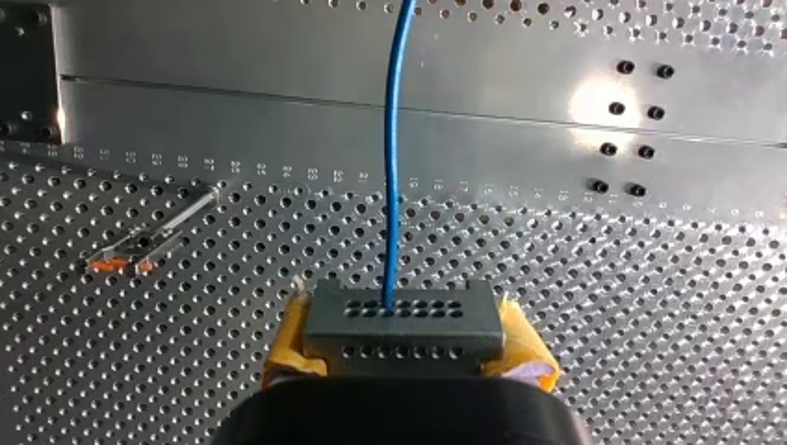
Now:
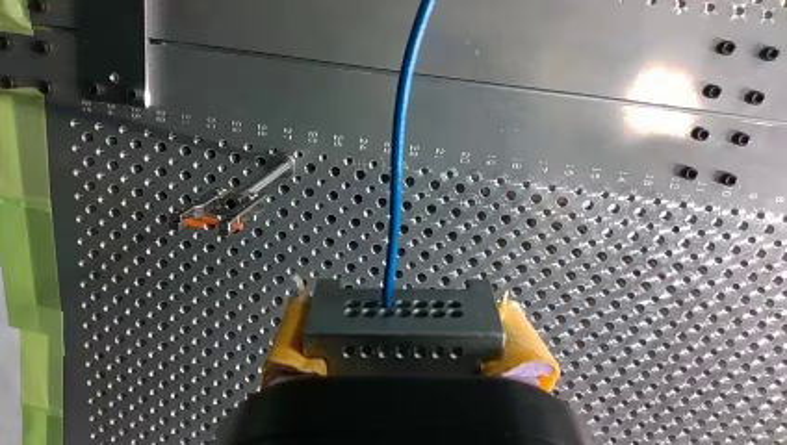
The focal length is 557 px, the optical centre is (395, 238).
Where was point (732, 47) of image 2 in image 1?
[631, 66]
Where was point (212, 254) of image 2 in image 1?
[139, 289]
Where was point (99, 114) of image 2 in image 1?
[13, 152]
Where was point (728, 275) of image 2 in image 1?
[645, 281]
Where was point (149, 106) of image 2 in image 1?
[66, 143]
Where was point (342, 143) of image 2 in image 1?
[266, 172]
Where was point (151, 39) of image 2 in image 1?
[63, 76]
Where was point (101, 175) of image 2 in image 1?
[19, 214]
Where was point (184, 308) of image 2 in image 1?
[114, 345]
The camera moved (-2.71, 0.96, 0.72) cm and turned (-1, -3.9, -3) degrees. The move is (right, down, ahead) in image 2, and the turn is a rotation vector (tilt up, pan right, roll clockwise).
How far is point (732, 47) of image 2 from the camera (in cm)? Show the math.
Same point in image 1: (631, 66)
Lens distortion: small
Corrected for the turn = (631, 66) rotated by (1, 3.9, 3) degrees = (688, 64)
Disparity in x = 688 - 732 = -44 px
Pixels from centre = 688 - 395 = 293 px
Depth = (focal length · move right - pixels from centre · move ahead) / disparity = (557 · (-2.71) - 293 · 0.72) / (-44) = (-1509.47 - 210.96) / (-44) = -1720.43 / (-44) = 39.1 cm
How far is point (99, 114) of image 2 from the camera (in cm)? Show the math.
Same point in image 1: (13, 152)
Lens distortion: small
Corrected for the turn = (13, 152) rotated by (1, 3.9, 3) degrees = (70, 128)
Disparity in x = 70 - 99 = -29 px
Pixels from centre = 70 - 395 = -325 px
Depth = (focal length · move right - pixels from centre · move ahead) / disparity = (557 · (-2.71) - (-325) · 0.72) / (-29) = (-1509.47 - (-234)) / (-29) = -1275.47 / (-29) = 44.0 cm
